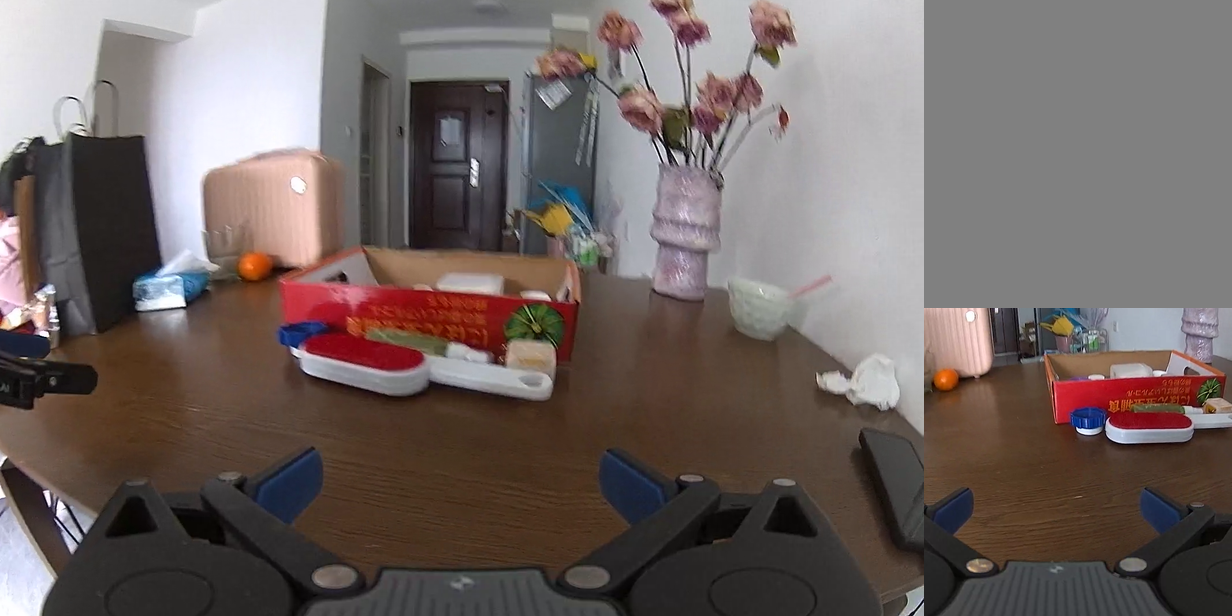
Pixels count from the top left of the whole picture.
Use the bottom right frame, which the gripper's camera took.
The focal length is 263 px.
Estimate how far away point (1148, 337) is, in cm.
157.5
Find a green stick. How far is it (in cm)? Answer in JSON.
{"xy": [1158, 408], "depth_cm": 39.3}
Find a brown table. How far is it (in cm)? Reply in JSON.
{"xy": [1007, 464], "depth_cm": 32.9}
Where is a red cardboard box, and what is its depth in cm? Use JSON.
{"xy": [1129, 396], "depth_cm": 40.9}
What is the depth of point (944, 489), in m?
0.29
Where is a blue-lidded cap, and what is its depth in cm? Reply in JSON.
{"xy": [1088, 420], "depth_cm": 36.7}
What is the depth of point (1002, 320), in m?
4.58
